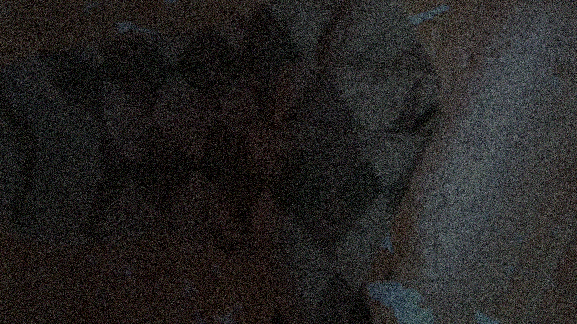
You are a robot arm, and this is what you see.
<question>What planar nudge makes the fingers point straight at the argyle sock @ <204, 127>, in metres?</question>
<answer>0.048m left and 0.038m up in the gripper's frame.</answer>
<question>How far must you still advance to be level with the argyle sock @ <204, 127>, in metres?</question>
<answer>Close to 0.037m.</answer>
